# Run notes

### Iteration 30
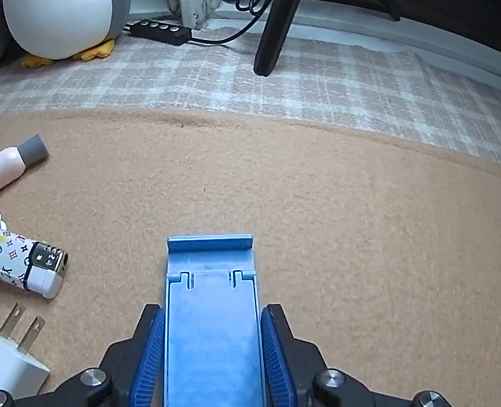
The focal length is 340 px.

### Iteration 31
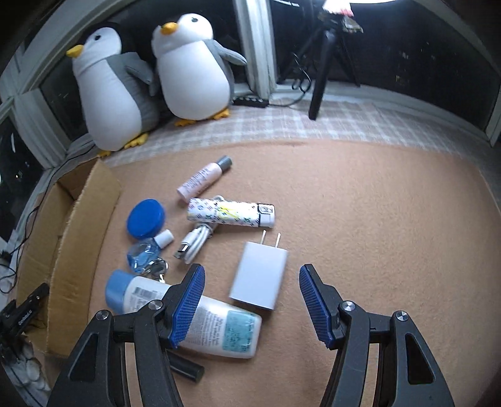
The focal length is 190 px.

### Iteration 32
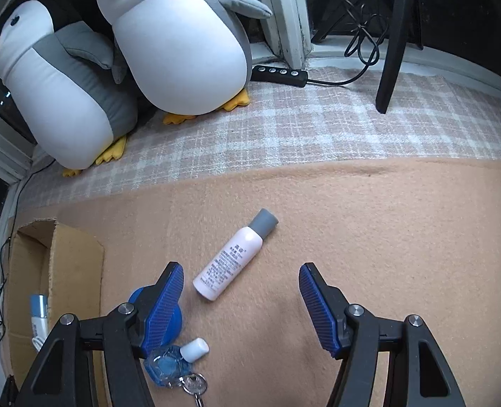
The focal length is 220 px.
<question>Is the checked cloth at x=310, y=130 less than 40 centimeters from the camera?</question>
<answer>Yep</answer>
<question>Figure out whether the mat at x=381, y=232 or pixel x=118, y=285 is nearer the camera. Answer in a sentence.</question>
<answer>The mat at x=381, y=232 is closer to the camera.</answer>
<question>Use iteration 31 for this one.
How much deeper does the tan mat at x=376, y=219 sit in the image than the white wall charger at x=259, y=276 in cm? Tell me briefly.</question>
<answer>3.3 centimeters, approximately.</answer>
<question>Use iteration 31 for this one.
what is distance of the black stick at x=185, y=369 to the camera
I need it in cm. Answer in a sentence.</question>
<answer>The camera is 10.8 centimeters from the black stick at x=185, y=369.</answer>
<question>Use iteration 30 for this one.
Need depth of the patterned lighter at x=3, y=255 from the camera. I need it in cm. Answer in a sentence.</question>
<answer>The camera is 12.1 centimeters from the patterned lighter at x=3, y=255.</answer>
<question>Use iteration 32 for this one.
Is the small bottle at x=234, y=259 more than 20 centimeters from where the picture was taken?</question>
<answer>Nope</answer>
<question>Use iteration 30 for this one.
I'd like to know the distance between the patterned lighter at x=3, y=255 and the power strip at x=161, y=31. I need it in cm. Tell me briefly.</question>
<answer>~24.5 centimeters</answer>
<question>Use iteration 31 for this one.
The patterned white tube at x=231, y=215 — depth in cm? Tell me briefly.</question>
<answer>Close to 17.4 centimeters.</answer>
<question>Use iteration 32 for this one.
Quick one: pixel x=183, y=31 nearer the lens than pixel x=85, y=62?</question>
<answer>Yep</answer>
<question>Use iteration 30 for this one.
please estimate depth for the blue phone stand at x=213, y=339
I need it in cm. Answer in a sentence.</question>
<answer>The depth is 11.3 centimeters.</answer>
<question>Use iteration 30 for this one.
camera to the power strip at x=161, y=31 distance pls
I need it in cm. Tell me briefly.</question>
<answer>Maybe 27.9 centimeters.</answer>
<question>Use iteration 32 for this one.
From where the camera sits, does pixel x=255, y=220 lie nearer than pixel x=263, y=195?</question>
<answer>Yep</answer>
